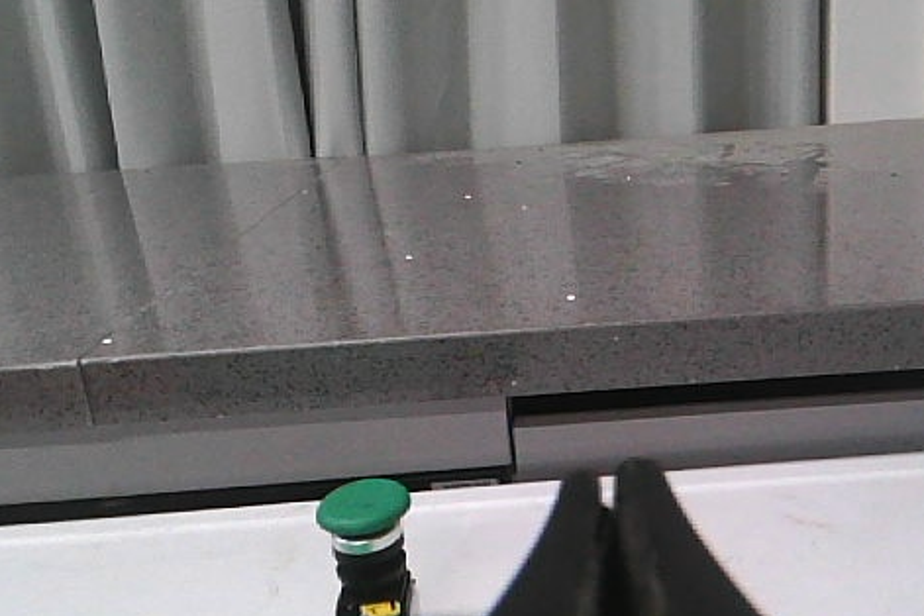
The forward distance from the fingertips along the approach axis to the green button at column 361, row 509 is 24.3 centimeters.
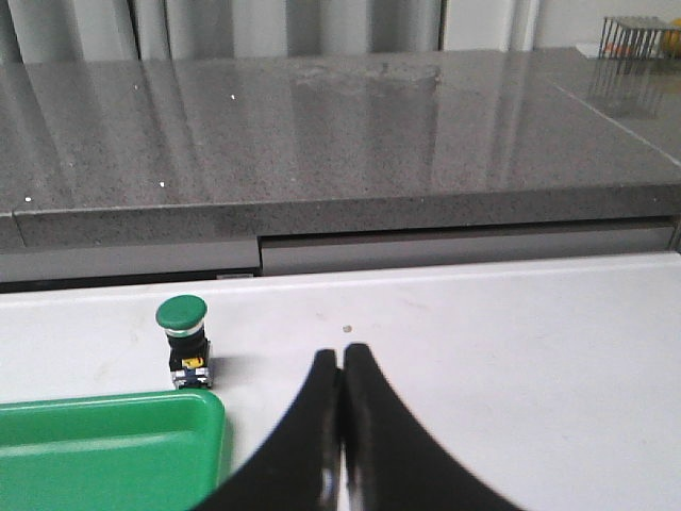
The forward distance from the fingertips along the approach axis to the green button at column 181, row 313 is 26.2 centimeters.
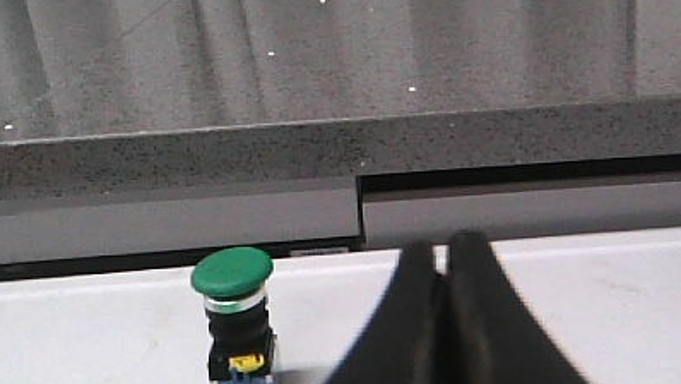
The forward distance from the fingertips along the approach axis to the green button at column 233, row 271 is 24.3 centimeters.
